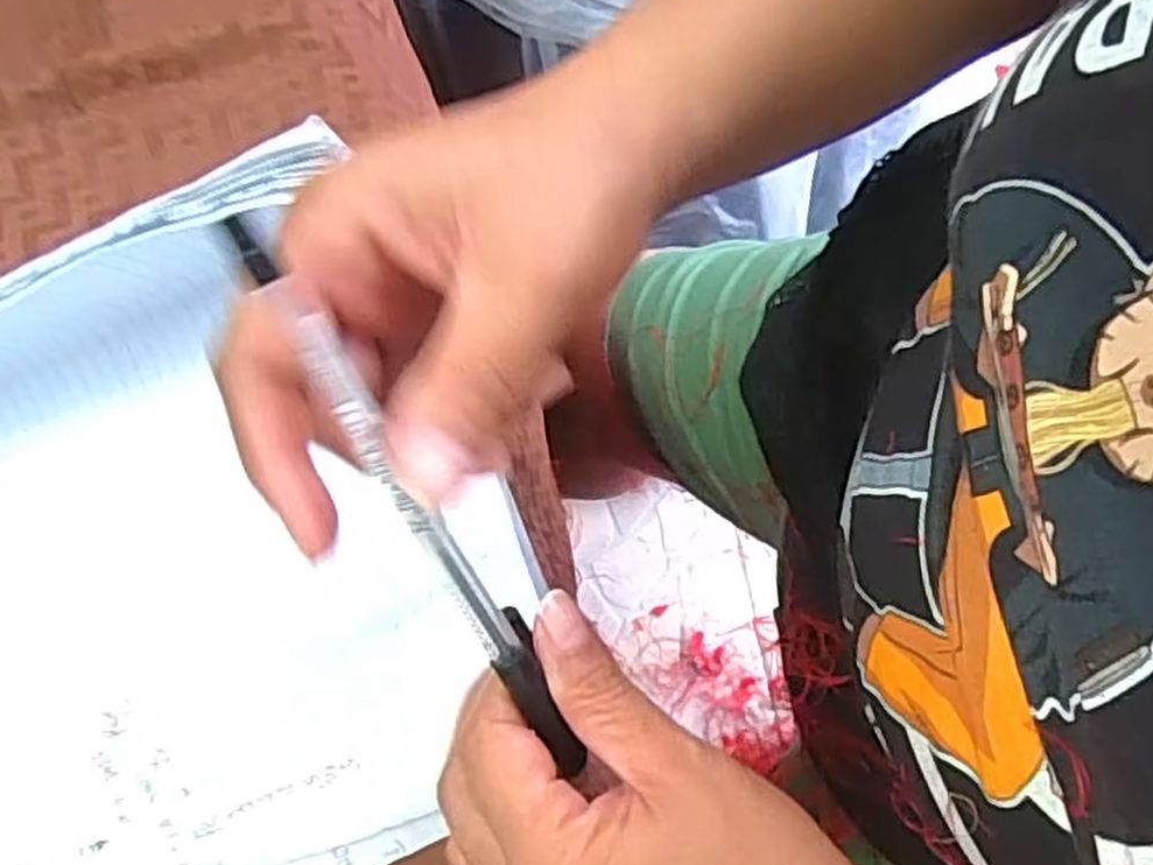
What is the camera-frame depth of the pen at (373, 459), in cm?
20.9
